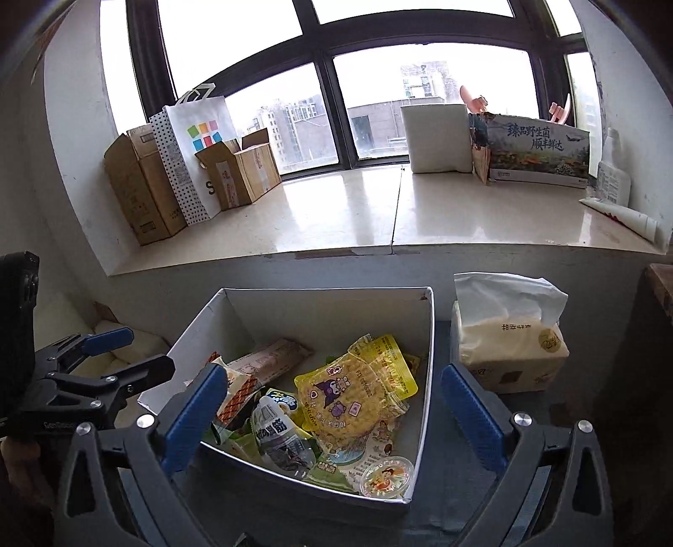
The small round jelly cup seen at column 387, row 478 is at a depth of 172 mm.
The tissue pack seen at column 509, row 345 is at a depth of 215 mm.
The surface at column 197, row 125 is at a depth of 614 mm.
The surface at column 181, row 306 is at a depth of 565 mm.
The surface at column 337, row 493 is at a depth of 123 mm.
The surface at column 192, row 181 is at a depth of 632 mm.
